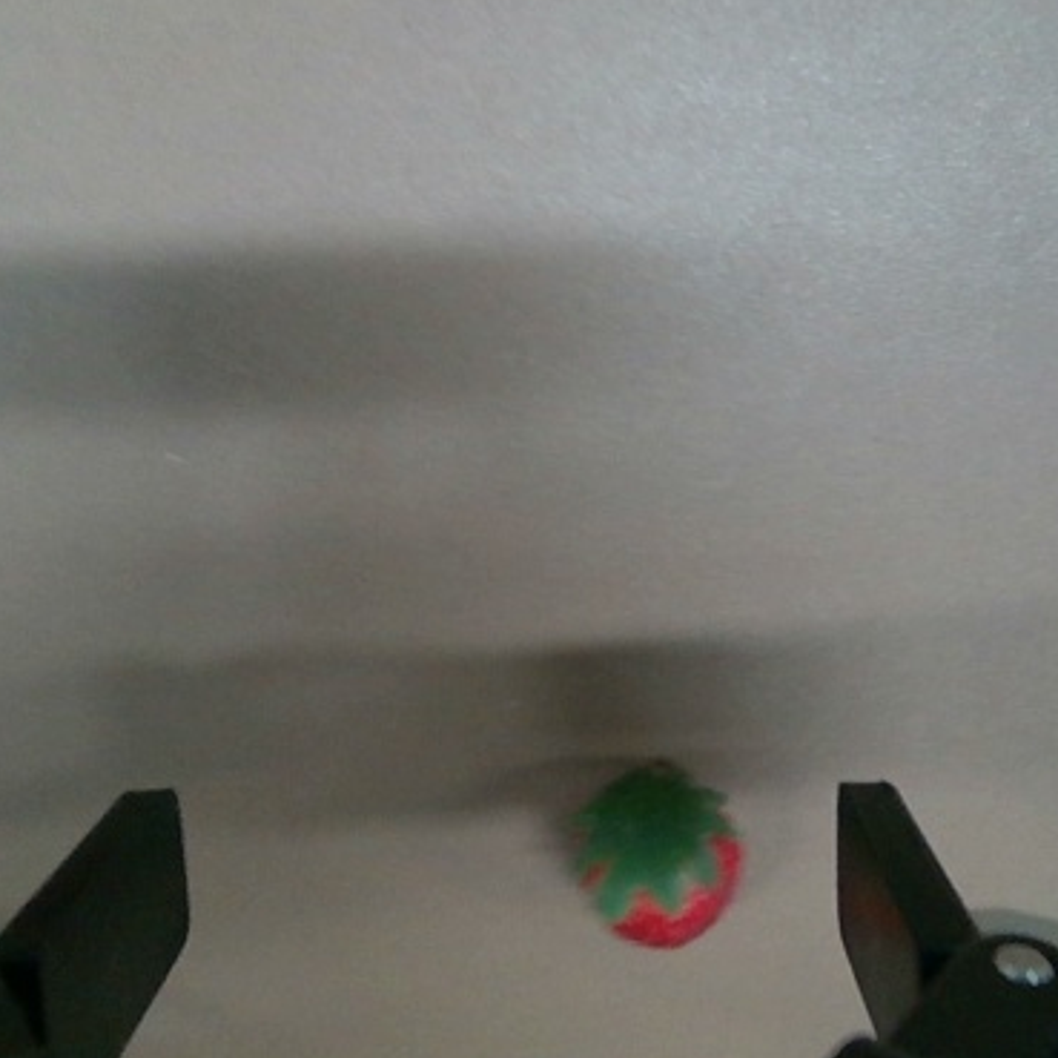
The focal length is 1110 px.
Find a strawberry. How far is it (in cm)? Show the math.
Pixel: (658, 844)
Endpoints: (614, 781), (705, 927)
Apparent span = sqrt((705 - 614)**2 + (927 - 781)**2) = 172 px
Physical span ~ 3.1 cm
Depth = focal length * physical span / apparent span = 1110 * 3.1 / 172 = 20.0 cm
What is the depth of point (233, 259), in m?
0.201
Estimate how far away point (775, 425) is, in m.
0.209
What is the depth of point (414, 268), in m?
0.202
